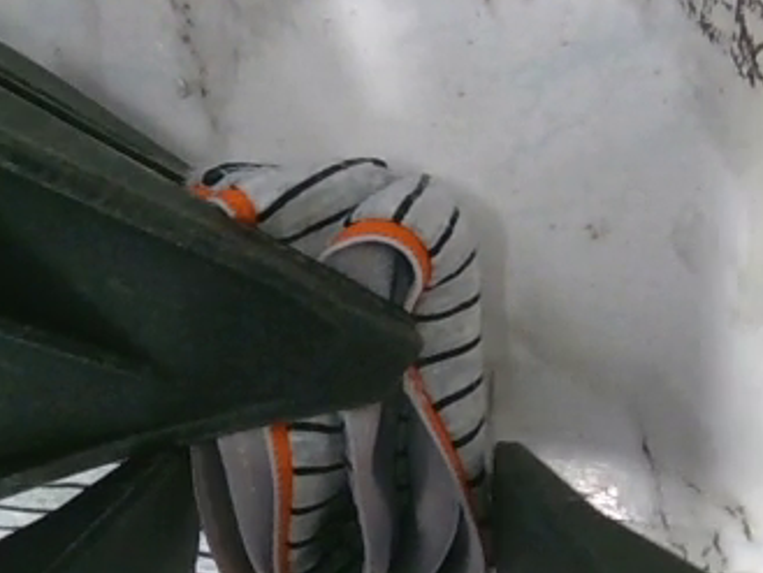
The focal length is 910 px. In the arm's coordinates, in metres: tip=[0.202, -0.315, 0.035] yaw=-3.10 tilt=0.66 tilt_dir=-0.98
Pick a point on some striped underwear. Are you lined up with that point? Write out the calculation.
Striped underwear: at (344, 518)
Spot straight below the gripper: (333, 464)
Offset right in the image ~ 0.005 m
Offset up in the image ~ -0.006 m
Image right, in the arm's axes = (cos(yaw), sin(yaw)) = (cos(-3.10), sin(-3.10)) = (-0.999, -0.042)
Image up, in the arm's axes = (-sin(yaw), cos(yaw)) = (0.042, -0.999)
Move = offset right * image right + offset up * image up = 0.005 * (-0.999, -0.042) + (-0.006) * (0.042, -0.999) = (-0.005, 0.006) m
New position = tip + move = (0.202, -0.315) + (-0.005, 0.006) = (0.197, -0.309) m
Distance to move = sqrt((-0.005)**2 + 0.006**2) = 0.008 m
Lined up (within 0.02 m)? 0.008 < 0.02, so yes
